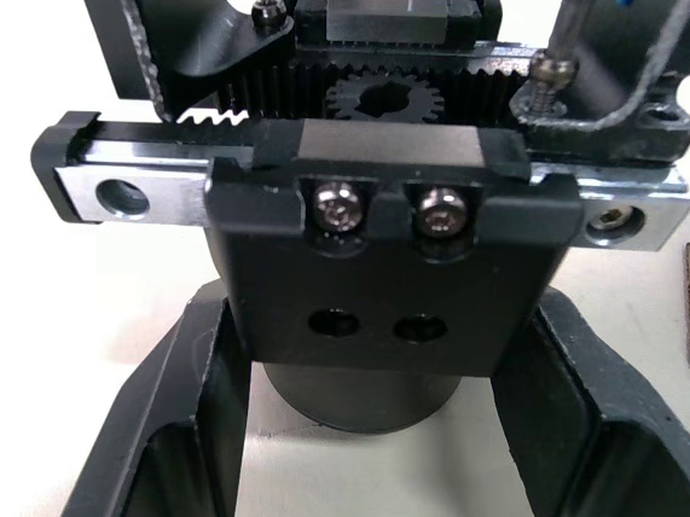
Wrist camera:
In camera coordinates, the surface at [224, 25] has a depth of 6.3 centimetres.
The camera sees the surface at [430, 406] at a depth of 9.0 centimetres.
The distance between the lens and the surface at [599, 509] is 6.0 centimetres.
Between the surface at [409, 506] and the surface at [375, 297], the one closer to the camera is the surface at [375, 297].
